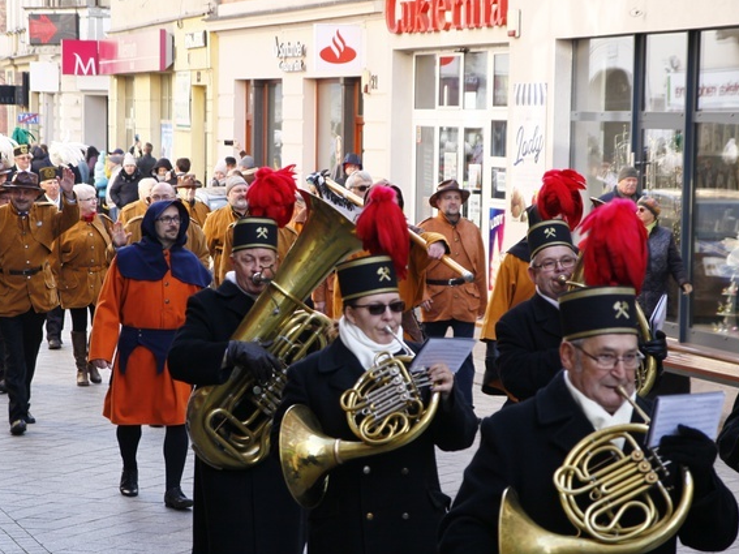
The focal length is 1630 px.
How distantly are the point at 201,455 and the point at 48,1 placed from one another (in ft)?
152

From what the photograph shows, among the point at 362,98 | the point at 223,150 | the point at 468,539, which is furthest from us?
the point at 223,150

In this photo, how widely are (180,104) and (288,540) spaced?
2586cm

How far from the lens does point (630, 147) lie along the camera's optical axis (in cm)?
1582

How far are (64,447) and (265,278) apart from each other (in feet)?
16.9

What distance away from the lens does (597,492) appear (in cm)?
397

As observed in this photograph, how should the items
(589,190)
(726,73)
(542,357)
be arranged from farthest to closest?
(589,190) → (726,73) → (542,357)

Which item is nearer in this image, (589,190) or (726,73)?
(726,73)

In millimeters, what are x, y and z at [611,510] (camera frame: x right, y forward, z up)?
(589, 3962, -567)

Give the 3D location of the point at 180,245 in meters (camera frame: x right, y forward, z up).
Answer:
(-1.14, 9.79, 0.19)

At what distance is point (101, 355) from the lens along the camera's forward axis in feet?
31.7

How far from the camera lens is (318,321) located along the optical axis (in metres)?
6.50

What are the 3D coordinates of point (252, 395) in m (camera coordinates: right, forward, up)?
(-0.49, 6.75, -0.49)

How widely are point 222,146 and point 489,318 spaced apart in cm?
1916

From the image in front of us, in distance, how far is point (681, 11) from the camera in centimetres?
1453

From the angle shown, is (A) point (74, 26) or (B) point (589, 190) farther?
(A) point (74, 26)

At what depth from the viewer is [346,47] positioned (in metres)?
22.0

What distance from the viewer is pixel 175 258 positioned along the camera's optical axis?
383 inches

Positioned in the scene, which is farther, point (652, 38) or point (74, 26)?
point (74, 26)

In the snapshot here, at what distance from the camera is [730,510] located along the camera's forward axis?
165 inches

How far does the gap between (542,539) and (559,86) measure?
1337 cm

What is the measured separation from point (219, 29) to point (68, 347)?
12.3 m

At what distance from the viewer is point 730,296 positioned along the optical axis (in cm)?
1422
